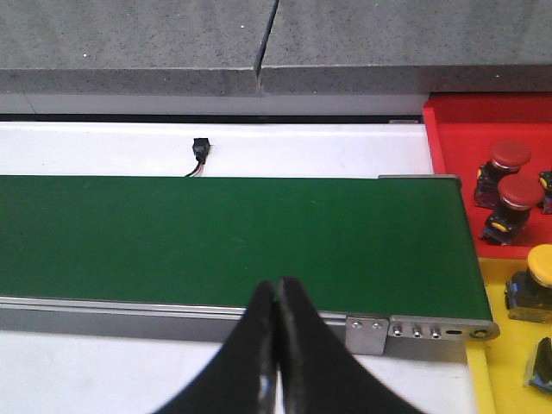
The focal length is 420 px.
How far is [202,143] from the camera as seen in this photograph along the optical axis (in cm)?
57.7

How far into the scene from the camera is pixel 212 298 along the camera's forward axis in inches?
14.02

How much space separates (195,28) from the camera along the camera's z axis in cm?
62.3

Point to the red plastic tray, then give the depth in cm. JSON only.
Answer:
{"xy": [457, 147], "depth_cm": 54.3}

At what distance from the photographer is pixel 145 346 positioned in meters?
0.409

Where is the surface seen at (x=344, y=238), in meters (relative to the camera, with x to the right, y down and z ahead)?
(0.064, 0.037, 0.383)

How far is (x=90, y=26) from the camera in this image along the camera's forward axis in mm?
658

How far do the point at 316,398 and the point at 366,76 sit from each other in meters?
0.511

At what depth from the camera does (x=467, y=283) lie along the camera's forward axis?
0.343 metres

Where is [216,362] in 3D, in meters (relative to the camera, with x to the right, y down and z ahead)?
(-0.010, 0.029, 0.075)

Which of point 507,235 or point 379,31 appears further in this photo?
point 379,31

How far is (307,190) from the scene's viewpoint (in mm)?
425

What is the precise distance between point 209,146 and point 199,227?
0.660 ft

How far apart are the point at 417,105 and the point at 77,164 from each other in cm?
47.1

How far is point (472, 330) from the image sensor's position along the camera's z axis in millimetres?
324

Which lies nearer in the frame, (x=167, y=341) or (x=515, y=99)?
(x=167, y=341)

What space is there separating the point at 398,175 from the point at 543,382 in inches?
8.20

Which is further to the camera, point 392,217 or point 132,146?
point 132,146
